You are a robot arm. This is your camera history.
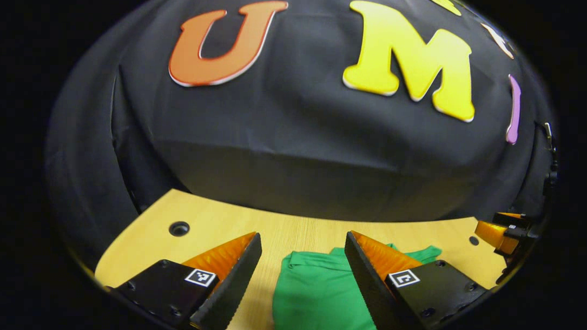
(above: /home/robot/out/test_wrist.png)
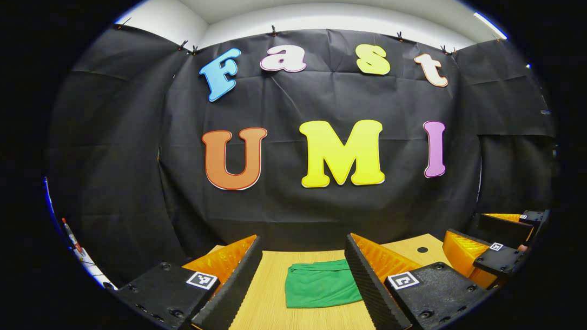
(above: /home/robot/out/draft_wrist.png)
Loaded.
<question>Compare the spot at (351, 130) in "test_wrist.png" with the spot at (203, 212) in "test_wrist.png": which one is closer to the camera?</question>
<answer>The spot at (351, 130) in "test_wrist.png"</answer>
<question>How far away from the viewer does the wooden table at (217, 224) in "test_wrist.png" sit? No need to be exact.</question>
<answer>About 33 centimetres</answer>
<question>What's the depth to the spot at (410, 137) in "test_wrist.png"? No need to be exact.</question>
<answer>About 28 centimetres</answer>
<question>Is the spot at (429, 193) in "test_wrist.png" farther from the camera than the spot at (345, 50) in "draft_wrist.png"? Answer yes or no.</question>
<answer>No</answer>
